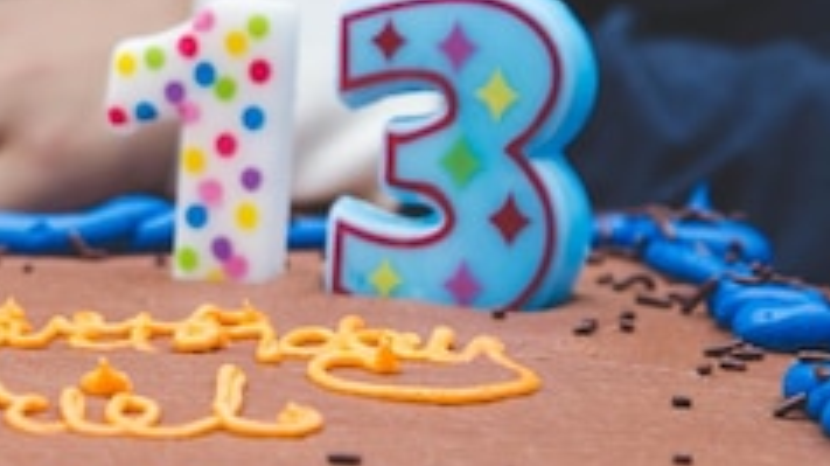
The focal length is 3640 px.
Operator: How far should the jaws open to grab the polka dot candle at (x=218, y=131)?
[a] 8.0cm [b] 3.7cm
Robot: b
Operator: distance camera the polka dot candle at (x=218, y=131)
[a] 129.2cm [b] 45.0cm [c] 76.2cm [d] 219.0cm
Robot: c
